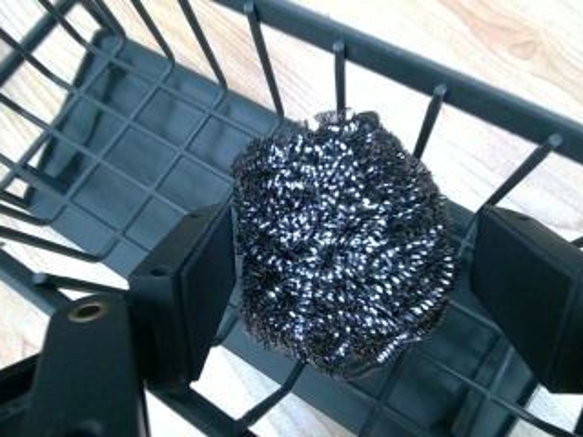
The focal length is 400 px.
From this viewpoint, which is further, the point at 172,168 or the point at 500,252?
the point at 172,168

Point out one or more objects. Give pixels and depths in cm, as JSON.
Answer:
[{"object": "steel scouring ball", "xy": [343, 243], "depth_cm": 8.0}]

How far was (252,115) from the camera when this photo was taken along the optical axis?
0.17 metres

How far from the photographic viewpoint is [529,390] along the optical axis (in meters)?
0.13

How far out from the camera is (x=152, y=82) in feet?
0.56

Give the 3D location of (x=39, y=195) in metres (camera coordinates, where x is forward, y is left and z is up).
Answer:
(0.194, 0.117, 0.011)

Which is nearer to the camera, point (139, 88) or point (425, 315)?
point (425, 315)

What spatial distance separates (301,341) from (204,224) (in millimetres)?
32

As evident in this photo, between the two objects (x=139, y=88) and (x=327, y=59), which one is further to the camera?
(x=327, y=59)

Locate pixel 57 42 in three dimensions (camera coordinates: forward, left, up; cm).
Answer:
(24.2, 13.6, 10.3)

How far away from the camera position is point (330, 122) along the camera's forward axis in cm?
7.6

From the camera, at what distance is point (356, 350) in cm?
8.2

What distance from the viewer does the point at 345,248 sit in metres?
0.08

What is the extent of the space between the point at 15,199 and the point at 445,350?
0.642 feet

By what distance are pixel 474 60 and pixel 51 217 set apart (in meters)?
0.22

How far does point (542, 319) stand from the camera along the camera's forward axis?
7.1 centimetres

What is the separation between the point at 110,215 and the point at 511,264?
16.1cm

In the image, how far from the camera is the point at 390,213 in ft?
0.26
